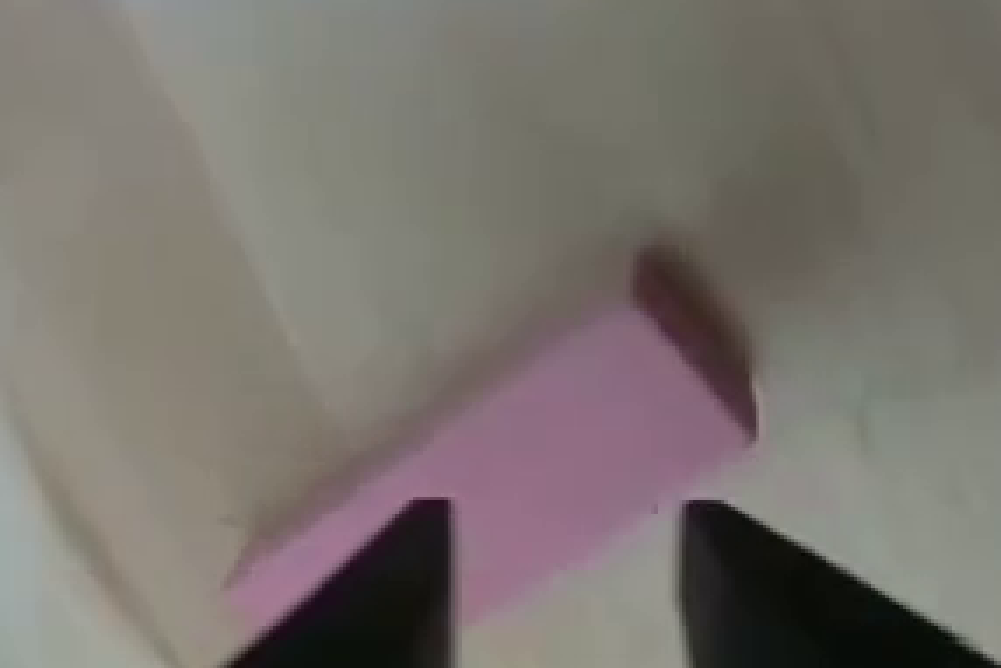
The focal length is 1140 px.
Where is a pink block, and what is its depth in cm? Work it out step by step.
Position in the image: (610, 417)
Edges: (445, 420), (558, 572)
Size in pixels = sqrt((558 - 445)^2 + (572 - 420)^2) = 189 px
Physical size ≈ 2.6 cm
Distance from the camera = focal length * physical size / size in pixels = 1140 * 2.6 / 189 = 15.7 cm
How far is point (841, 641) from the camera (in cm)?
7.6
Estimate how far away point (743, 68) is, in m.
0.128
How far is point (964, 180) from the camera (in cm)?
12.8
